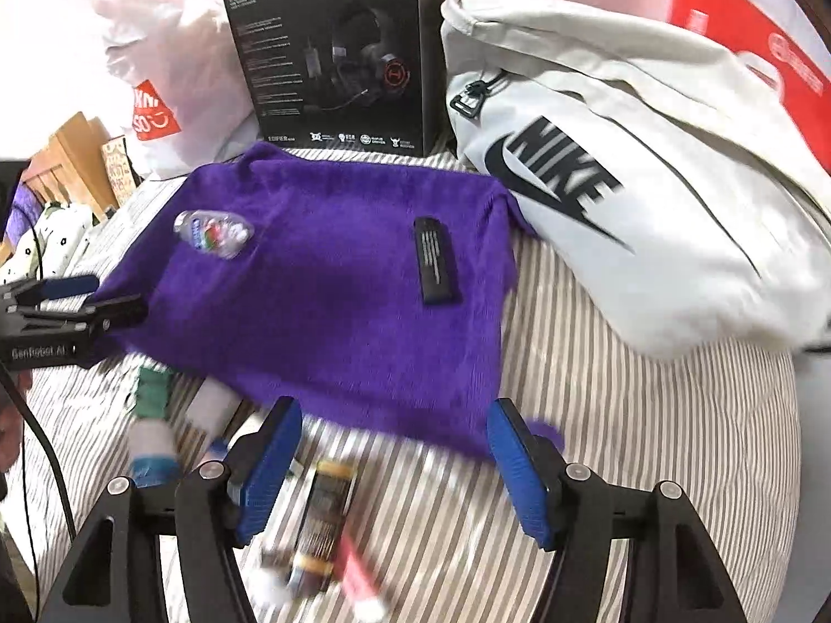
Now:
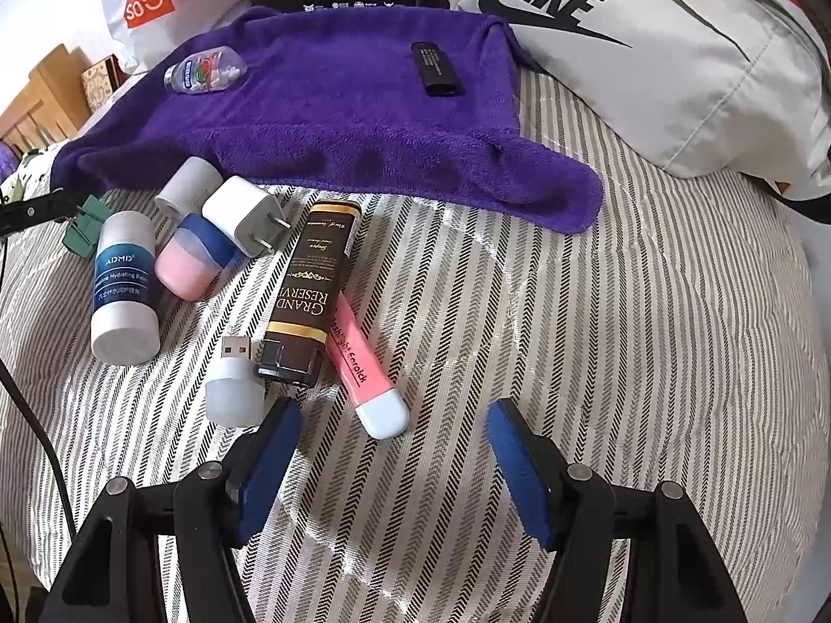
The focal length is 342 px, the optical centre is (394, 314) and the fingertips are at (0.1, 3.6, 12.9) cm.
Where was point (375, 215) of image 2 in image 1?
[370, 457]
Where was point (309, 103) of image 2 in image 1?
[313, 295]
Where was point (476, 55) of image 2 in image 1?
[476, 242]
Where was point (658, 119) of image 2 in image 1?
[650, 325]
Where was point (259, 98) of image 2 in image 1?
[265, 276]
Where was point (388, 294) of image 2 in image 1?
[378, 527]
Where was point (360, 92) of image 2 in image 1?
[361, 289]
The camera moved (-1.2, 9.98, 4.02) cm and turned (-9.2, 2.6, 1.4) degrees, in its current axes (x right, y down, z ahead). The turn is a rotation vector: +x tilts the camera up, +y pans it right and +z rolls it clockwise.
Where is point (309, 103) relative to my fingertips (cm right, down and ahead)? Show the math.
Match in image 1: (313, 295)
Lens distortion: too large to triangulate
Depth ~ 19.5 cm
Right of the camera ~ -5.8 cm
Down from the camera ~ -14.4 cm
From the fingertips = (right, down, depth) - fingertips = (-5.8, -14.4, 19.5) - (0.1, 3.6, 12.9) = (-5.9, -18.0, 6.6) cm
Is that point where the fingertips would close? no
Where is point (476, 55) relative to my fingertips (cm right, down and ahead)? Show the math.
Match in image 1: (476, 242)
Lens distortion: too large to triangulate
Depth ~ 19.7 cm
Right of the camera ~ 6.1 cm
Down from the camera ~ -19.4 cm
From the fingertips = (right, down, depth) - fingertips = (6.1, -19.4, 19.7) - (0.1, 3.6, 12.9) = (6.0, -23.0, 6.8) cm
Is that point where the fingertips would close? no
